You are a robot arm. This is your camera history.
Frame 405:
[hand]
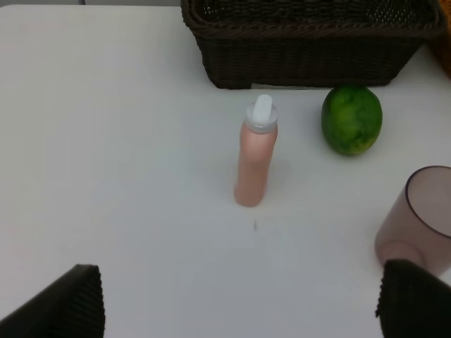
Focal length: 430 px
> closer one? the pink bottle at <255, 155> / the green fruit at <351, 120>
pink bottle
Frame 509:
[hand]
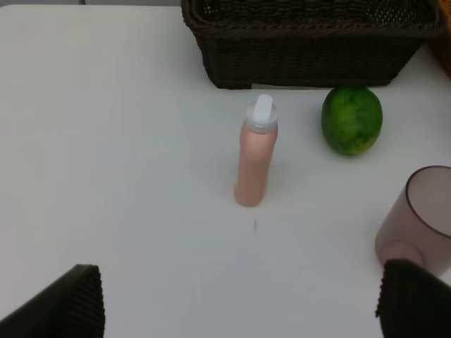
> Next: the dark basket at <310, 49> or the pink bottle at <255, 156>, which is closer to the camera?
pink bottle
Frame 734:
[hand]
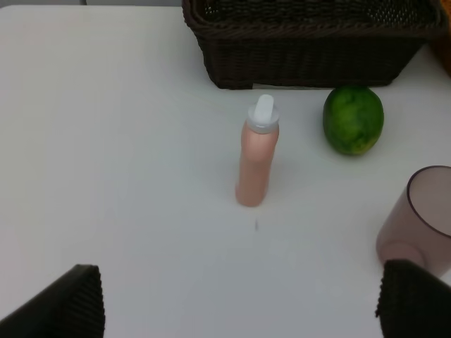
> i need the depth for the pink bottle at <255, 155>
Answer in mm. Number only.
367
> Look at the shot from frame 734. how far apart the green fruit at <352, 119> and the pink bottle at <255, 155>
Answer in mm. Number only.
135
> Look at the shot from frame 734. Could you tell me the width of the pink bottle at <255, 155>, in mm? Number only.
29
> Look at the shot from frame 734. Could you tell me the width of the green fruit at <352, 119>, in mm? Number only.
62
